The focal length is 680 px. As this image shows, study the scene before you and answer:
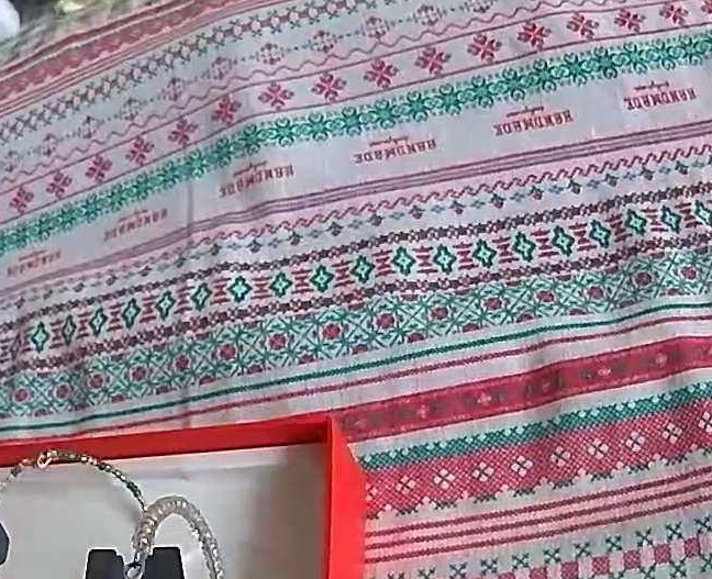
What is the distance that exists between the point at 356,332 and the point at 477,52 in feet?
0.581

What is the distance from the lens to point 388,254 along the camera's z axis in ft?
0.987

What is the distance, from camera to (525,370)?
258 mm

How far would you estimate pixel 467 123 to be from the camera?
33.8 cm

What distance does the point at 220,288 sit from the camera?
0.302 m

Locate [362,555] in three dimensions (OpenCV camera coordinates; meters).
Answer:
(0.005, 0.093, 0.229)

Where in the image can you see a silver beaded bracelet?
(207, 536)

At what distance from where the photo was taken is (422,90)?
1.148ft

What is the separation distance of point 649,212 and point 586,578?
0.533ft

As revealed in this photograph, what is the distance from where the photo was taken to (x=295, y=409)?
267 mm

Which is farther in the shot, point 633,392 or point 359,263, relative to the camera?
point 359,263

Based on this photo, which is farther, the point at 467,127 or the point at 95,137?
the point at 95,137

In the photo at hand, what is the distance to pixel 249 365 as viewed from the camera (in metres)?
0.280

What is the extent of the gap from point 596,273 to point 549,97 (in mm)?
103

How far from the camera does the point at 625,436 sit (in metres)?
0.236

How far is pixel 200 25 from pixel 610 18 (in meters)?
0.245

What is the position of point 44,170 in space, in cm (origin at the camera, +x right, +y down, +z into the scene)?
(-19.1, -8.0, 39.2)

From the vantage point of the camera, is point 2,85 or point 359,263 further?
point 2,85
